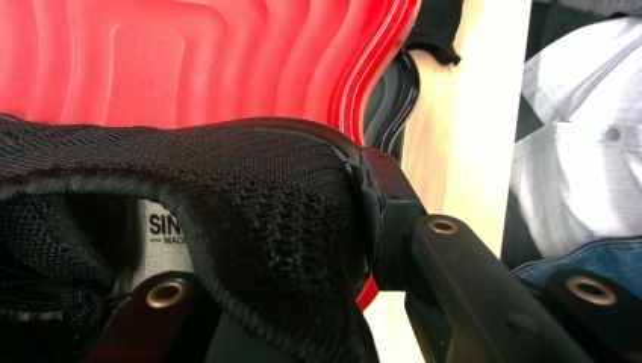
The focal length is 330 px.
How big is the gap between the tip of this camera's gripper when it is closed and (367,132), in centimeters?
30.8

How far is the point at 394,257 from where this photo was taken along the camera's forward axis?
0.086 meters

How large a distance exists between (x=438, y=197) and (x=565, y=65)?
27.6 centimetres

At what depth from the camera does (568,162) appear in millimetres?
437

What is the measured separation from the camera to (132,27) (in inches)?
7.09

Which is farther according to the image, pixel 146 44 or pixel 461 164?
pixel 461 164

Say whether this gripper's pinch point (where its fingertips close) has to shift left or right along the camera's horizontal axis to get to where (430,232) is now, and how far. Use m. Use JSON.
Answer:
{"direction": "right", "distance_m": 0.020}

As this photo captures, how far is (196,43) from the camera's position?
0.188 meters

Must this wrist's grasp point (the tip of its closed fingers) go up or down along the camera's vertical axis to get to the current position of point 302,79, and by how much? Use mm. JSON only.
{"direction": "up", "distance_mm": 59}

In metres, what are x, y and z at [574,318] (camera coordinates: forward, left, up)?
(0.057, -0.044, -0.024)

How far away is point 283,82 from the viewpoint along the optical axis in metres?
0.204

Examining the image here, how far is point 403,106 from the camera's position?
39.4 centimetres

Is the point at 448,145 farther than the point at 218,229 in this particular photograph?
Yes

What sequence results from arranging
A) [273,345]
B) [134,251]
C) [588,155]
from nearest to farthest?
1. [273,345]
2. [134,251]
3. [588,155]

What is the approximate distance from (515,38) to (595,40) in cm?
13.3

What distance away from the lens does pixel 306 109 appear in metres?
0.207

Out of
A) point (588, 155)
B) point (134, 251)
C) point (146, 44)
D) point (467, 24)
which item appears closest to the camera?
point (134, 251)

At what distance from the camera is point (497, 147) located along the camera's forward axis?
1.519 feet

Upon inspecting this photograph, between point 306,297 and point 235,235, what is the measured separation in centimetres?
2.0

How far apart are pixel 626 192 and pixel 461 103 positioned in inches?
9.03

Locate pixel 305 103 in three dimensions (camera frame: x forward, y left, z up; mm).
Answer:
(207, 10, 49)

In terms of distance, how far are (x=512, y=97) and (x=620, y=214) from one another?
199mm

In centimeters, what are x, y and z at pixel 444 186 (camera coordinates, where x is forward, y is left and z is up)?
(48.3, -18.1, -0.7)

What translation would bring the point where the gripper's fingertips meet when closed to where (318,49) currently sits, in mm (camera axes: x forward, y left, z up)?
(98, 6, 79)

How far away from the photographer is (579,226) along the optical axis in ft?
1.474

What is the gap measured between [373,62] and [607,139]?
39.7 centimetres

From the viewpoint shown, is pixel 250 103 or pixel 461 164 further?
pixel 461 164
